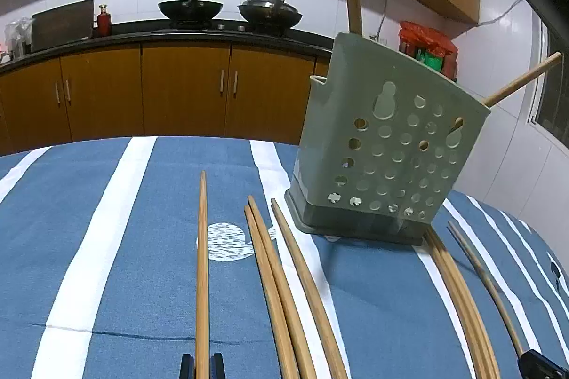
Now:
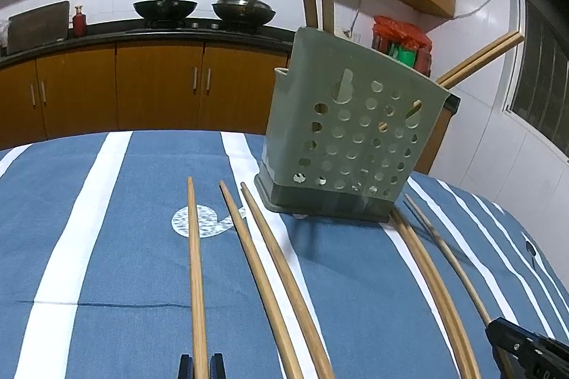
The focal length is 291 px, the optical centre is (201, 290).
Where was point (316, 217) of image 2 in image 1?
[349, 239]
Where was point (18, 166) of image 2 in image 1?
[35, 170]
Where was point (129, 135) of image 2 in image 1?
[153, 140]
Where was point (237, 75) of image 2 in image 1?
[264, 79]
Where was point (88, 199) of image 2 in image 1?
[108, 211]
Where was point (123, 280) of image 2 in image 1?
[142, 307]
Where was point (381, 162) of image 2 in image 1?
[419, 183]
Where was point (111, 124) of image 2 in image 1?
[137, 126]
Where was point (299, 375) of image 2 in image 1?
out of view
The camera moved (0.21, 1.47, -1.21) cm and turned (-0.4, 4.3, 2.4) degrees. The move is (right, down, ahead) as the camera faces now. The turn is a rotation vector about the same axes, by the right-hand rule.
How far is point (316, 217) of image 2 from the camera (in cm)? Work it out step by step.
In image 1: (349, 239)
Lens distortion: too large to triangulate
Depth ≈ 21.8 cm
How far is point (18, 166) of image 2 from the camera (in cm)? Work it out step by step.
In image 1: (35, 170)
Lens distortion: too large to triangulate
Depth ≈ 24.6 cm
